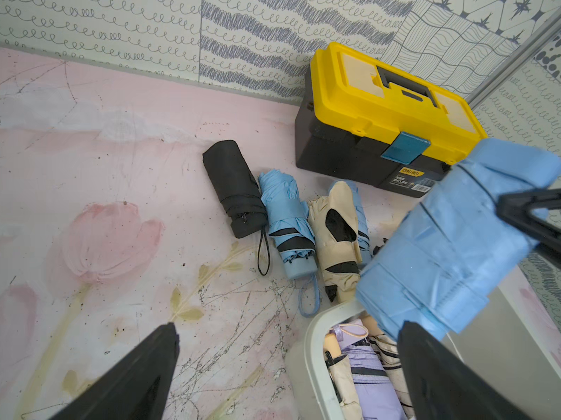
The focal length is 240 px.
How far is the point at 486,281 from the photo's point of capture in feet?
0.54

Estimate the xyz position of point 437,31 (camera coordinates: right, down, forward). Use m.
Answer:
(0.372, -0.395, 0.534)

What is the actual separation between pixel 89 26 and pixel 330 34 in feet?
1.51

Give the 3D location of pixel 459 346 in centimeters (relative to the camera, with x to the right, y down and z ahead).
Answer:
(27.1, 19.3, 35.3)

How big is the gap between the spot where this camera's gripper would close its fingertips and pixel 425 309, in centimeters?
14.0

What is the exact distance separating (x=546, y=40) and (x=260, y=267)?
2.913ft

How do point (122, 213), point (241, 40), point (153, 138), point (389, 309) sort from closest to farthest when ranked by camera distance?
point (389, 309)
point (122, 213)
point (153, 138)
point (241, 40)

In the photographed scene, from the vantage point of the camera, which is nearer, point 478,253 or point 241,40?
point 478,253

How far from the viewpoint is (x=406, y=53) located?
56.6 cm

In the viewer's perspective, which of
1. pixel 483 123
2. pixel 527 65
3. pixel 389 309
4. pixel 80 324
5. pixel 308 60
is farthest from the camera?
pixel 483 123

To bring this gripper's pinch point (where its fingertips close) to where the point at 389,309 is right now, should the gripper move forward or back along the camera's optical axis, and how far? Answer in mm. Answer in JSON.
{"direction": "forward", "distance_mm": 100}

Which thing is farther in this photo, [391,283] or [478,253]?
[391,283]

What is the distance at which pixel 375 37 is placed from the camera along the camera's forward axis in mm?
524

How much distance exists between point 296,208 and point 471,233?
239mm

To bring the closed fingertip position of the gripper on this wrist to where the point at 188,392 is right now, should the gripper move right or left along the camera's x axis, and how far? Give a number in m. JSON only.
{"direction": "left", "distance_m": 0.106}

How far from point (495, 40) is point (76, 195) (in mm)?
952

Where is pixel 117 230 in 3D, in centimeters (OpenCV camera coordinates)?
(-22.2, 2.5, 33.1)

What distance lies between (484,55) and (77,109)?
0.94 meters

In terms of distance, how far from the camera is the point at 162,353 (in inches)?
3.49

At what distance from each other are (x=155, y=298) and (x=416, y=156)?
47.1 centimetres

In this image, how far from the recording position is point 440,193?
19.0 centimetres

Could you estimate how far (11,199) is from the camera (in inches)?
12.19

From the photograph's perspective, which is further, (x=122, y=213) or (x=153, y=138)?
(x=153, y=138)

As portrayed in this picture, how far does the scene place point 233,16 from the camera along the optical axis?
1.473 ft

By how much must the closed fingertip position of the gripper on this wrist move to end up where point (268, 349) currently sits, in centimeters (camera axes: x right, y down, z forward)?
(-1.9, 12.4, 22.2)

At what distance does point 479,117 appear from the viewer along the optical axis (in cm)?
72.4

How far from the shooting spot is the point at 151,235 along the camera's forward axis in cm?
34.1
